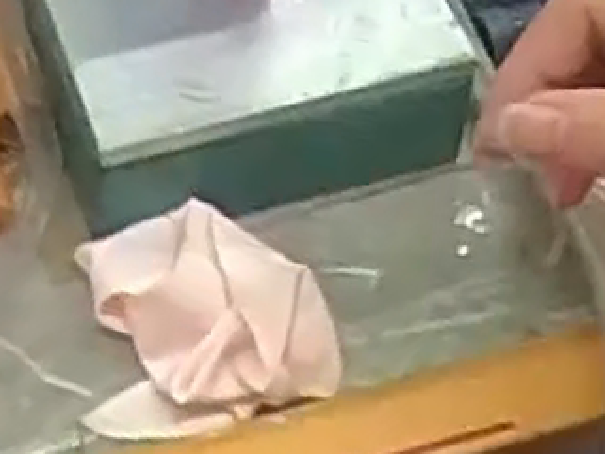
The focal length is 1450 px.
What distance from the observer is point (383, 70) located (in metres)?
0.438

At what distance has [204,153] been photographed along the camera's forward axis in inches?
17.19

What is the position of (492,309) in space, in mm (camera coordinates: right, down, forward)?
(59, 25, 454)

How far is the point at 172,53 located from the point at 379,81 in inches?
2.50

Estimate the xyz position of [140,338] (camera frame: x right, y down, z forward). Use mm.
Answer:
(-48, 33, 428)

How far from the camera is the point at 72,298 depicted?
44.7 centimetres

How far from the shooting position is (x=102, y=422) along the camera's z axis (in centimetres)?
42.2

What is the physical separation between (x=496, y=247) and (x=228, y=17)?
112mm

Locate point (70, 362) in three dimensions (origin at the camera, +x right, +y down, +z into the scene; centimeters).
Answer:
(-6.9, 4.0, 43.5)

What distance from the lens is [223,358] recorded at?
41.7 cm

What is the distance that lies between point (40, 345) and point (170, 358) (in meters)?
0.042

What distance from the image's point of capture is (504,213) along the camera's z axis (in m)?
0.469

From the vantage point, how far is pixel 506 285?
18.04 inches

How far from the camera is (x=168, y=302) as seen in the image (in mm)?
421

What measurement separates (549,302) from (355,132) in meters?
0.080

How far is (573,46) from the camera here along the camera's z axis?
0.342m

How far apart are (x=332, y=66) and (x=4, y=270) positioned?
12.0cm

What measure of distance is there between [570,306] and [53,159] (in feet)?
0.554
